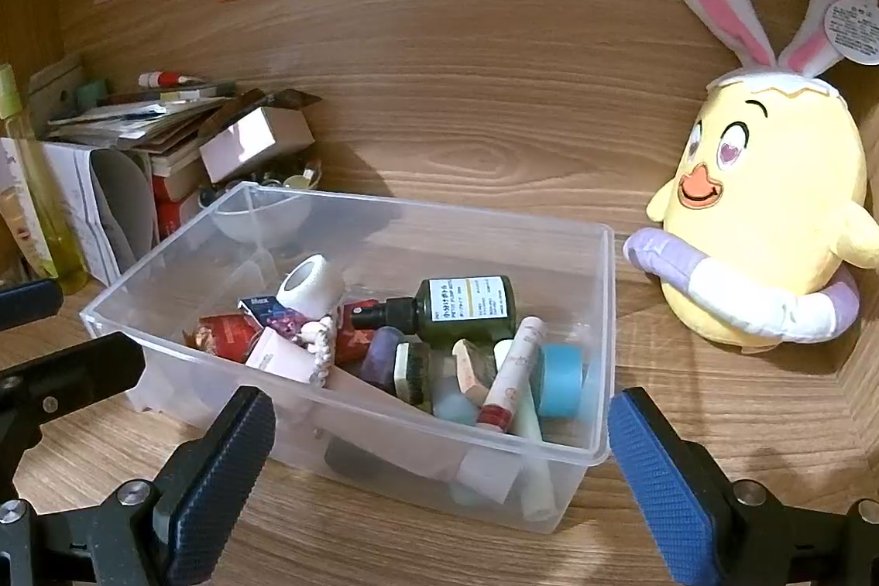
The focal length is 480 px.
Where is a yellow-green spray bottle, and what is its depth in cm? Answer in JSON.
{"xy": [35, 188], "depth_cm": 29.5}
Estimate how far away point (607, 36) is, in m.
0.312
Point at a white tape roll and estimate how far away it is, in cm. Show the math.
Location: (311, 286)
Edge pixels: (299, 313), (330, 261)
Apparent span = sqrt((330 - 299)^2 + (313 - 261)^2) = 61 px
Physical span ≈ 3.7 cm
Distance = focal length * physical span / apparent span = 480 * 3.7 / 61 = 29.1 cm
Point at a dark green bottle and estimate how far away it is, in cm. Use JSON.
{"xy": [467, 306], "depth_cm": 26.4}
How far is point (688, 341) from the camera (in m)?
0.288
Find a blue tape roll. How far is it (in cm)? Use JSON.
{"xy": [559, 380], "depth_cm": 22.2}
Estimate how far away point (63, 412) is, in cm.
10.2
